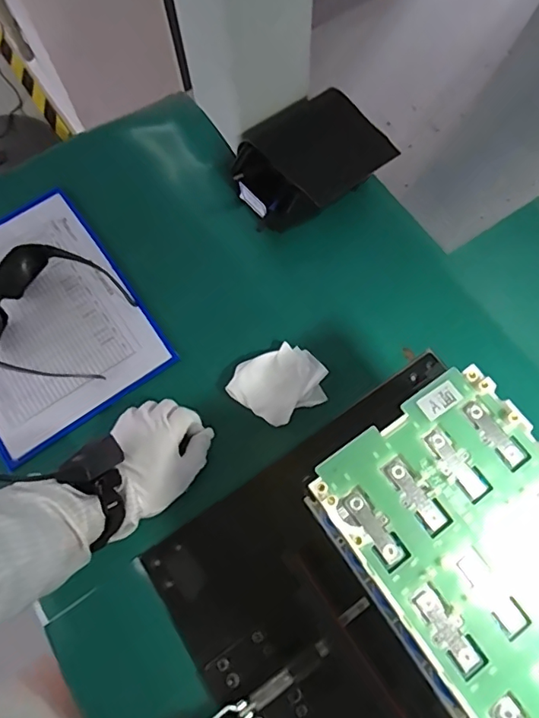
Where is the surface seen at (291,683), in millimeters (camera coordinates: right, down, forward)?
(20, 286, 466)

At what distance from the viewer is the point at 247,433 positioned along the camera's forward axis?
0.589 metres

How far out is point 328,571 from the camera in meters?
0.527

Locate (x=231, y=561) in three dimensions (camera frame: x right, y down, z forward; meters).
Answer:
(-0.039, 0.212, 0.550)

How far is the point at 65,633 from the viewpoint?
1.740 ft

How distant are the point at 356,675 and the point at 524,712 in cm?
17.9

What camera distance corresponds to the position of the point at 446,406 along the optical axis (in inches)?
16.83

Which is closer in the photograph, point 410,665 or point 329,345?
point 410,665

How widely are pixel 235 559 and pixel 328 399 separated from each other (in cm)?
19.9

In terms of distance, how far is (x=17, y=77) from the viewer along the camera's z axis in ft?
5.847

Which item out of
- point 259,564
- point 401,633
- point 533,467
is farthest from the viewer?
point 259,564

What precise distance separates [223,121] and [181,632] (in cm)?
57.7

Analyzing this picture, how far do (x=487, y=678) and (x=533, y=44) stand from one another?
1.144m

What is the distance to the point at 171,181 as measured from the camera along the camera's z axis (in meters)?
0.716

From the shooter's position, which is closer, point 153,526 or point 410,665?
point 410,665

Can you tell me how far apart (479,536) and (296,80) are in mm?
544

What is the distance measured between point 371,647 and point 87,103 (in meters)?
1.606

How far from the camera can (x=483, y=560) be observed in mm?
389

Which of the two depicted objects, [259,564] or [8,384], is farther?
[8,384]

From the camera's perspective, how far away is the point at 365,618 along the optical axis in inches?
20.17

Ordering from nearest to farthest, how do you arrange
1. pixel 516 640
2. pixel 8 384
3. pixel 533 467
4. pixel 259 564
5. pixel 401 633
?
1. pixel 516 640
2. pixel 533 467
3. pixel 401 633
4. pixel 259 564
5. pixel 8 384

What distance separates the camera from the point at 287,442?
0.581m

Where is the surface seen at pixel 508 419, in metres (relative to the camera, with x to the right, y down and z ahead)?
(0.196, 0.049, 0.416)
